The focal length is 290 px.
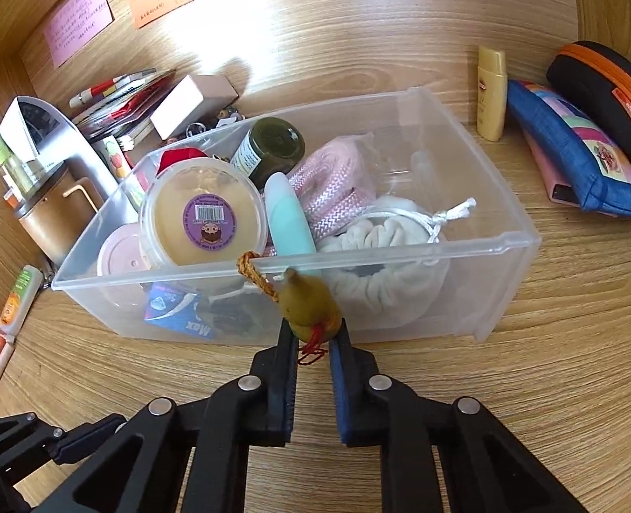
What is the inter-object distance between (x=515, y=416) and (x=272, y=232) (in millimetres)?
153

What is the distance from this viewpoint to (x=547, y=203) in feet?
0.593

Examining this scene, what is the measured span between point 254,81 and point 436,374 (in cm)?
33.1

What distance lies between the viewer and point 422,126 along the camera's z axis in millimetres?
201

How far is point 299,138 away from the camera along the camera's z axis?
19.3 cm

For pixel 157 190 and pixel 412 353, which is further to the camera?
pixel 412 353

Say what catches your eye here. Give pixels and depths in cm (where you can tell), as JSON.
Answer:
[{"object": "orange-zipped case", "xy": [613, 96]}, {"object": "blue pouch", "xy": [580, 157]}, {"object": "red tassel", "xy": [311, 352]}, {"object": "purple label", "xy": [204, 218], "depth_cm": 13.3}, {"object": "white drawstring pouch", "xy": [389, 240]}, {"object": "dark glass jar", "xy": [273, 145]}]

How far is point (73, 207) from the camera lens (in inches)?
9.08

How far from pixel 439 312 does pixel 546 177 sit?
0.189 meters

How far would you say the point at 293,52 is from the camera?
25.6 centimetres

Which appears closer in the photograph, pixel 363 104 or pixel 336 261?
pixel 336 261

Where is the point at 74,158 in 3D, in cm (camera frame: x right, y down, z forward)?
(-27.4, -11.2, 22.9)

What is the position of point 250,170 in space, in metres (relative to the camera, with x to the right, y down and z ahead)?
(-0.044, -0.059, 0.188)

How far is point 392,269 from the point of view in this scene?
93 millimetres

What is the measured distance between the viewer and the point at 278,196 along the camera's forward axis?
0.137 metres

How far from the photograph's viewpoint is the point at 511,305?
0.139m

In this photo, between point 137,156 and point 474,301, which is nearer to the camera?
point 474,301

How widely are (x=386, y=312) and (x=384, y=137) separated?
0.506ft
